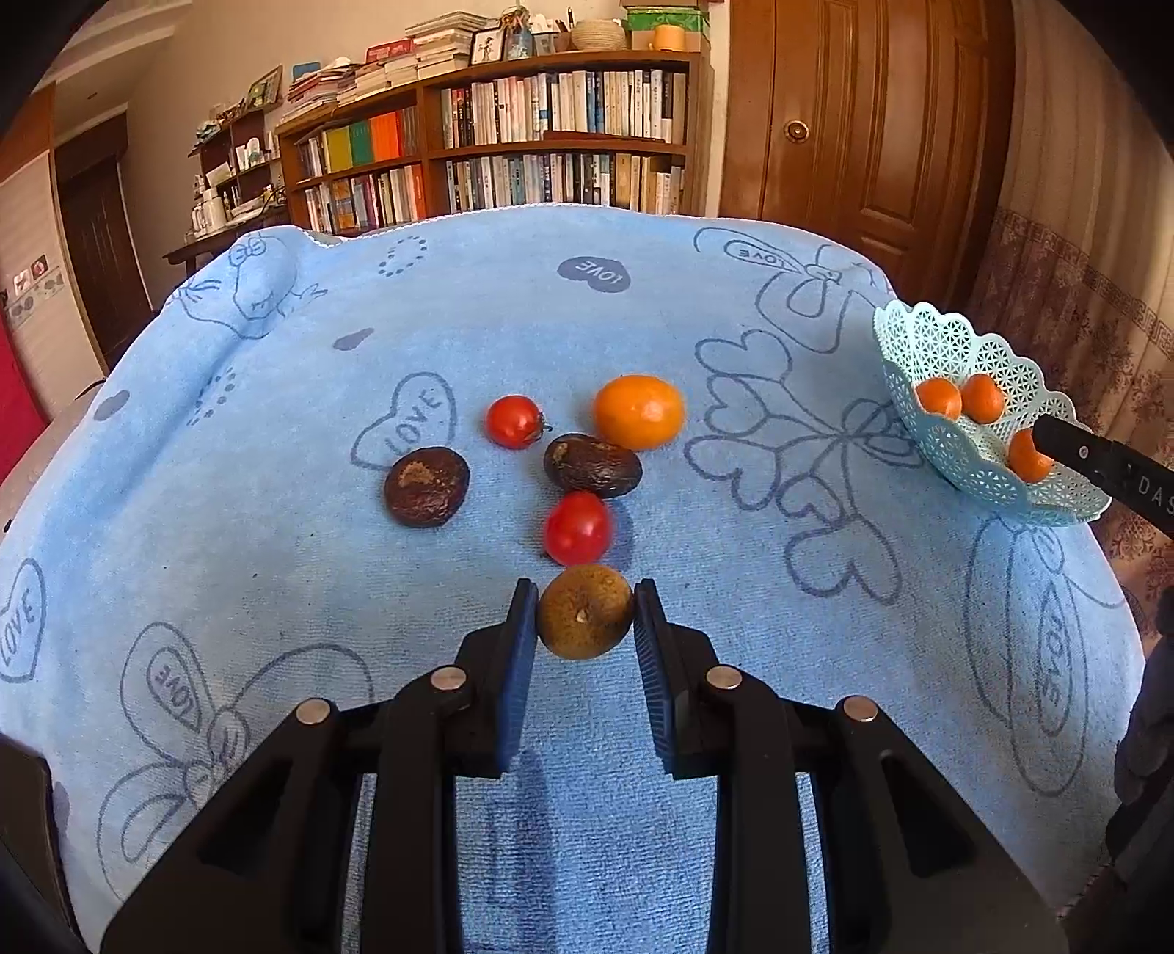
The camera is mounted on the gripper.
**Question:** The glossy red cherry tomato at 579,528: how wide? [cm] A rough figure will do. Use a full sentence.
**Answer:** To grasp the glossy red cherry tomato at 579,528, the gripper must open about 3 centimeters.

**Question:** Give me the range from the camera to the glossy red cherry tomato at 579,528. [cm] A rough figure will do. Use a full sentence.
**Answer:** The camera is separated from the glossy red cherry tomato at 579,528 by 17 centimeters.

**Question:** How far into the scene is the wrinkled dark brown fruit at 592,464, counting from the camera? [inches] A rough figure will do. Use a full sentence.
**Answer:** The camera is separated from the wrinkled dark brown fruit at 592,464 by 7 inches.

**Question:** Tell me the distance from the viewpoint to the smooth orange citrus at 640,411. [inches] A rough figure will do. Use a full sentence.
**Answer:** The distance from the camera to the smooth orange citrus at 640,411 is 8 inches.

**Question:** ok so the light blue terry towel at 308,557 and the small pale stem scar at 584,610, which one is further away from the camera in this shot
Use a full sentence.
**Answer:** Between the light blue terry towel at 308,557 and the small pale stem scar at 584,610, the one lying at greater depth is the light blue terry towel.

